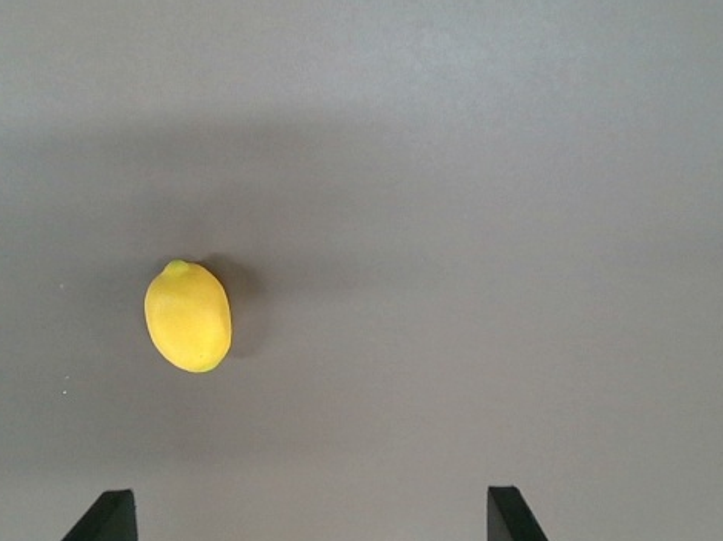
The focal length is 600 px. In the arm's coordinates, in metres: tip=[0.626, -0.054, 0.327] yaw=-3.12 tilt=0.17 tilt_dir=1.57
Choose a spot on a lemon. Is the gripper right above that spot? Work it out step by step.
Lemon: at (188, 317)
Where the gripper would land: (335, 240)
Error right in the image ≈ -0.109 m
Error up in the image ≈ -0.046 m
Image right, in the arm's axes = (cos(yaw), sin(yaw)) = (cos(-3.12), sin(-3.12)) = (-1.000, -0.022)
Image up, in the arm's axes = (-sin(yaw), cos(yaw)) = (0.022, -1.000)
Move = error right × image right + error up × image up = -0.109 × (-1.000, -0.022) + (-0.046) × (0.022, -1.000) = (0.108, 0.048) m
New position = tip + move = (0.626, -0.054) + (0.108, 0.048) = (0.734, -0.006) m
Length of the move = √(0.108² + 0.048²) = 0.118 m
Lined up (within 0.02 m)? 0.118 ≥ 0.02, so no
